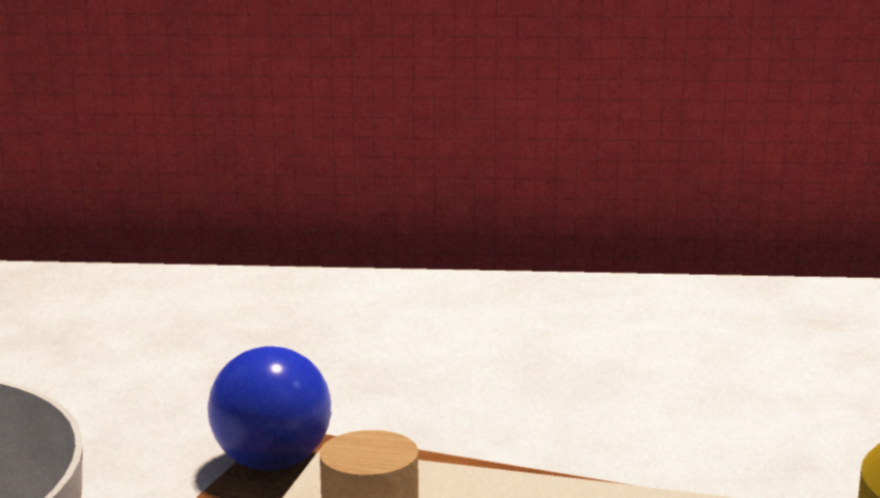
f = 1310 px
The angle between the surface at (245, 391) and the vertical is 40°.
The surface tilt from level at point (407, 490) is 90°.
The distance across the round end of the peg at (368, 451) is 4.1 centimetres.
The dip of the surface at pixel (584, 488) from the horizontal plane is 0°.
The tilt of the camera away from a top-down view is 72°.
